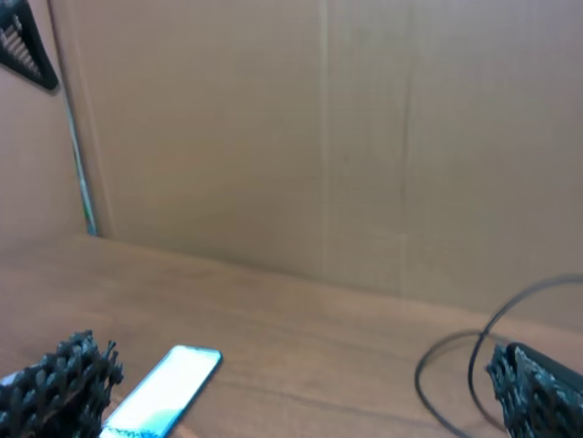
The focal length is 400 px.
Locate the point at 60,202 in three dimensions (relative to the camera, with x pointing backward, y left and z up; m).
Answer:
(-1.080, 0.620, 0.044)

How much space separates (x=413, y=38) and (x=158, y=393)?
580mm

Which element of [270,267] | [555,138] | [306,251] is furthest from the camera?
[270,267]

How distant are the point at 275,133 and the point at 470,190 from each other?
34.9 centimetres

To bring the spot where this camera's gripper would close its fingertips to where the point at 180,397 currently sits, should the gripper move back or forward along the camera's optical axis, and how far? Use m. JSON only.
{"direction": "forward", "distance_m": 0.372}

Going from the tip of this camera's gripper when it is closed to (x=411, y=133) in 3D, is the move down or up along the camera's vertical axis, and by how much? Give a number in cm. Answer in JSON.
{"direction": "up", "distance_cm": 16.6}

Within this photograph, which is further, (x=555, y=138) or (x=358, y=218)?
(x=358, y=218)

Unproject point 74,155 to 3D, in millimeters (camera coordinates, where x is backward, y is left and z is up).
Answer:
(-1089, 586, 173)

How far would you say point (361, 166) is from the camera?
0.652 m

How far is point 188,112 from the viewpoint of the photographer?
81.7cm

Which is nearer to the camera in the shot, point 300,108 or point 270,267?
point 300,108

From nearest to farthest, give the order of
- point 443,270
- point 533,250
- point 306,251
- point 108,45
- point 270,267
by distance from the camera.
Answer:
point 533,250, point 443,270, point 306,251, point 270,267, point 108,45

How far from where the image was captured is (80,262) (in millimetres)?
898

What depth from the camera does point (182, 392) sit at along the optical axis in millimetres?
475

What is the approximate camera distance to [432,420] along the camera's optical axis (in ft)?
1.380

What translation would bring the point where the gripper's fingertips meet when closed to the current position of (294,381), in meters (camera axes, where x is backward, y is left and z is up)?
(-0.398, 0.000, -0.168)

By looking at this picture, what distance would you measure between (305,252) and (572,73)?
497 mm

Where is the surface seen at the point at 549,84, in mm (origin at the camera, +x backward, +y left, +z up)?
(-492, -336, 175)

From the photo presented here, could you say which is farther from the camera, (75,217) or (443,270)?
(75,217)

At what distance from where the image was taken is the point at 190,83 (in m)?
0.794

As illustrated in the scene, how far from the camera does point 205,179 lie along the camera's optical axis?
0.846 m

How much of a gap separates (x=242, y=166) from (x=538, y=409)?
28.85 inches

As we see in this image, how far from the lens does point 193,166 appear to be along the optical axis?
855 millimetres

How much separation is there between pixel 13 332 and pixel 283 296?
0.431 metres

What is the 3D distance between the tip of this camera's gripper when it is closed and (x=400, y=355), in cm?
47.9

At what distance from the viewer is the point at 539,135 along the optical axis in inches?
20.22

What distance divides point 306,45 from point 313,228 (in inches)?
12.36
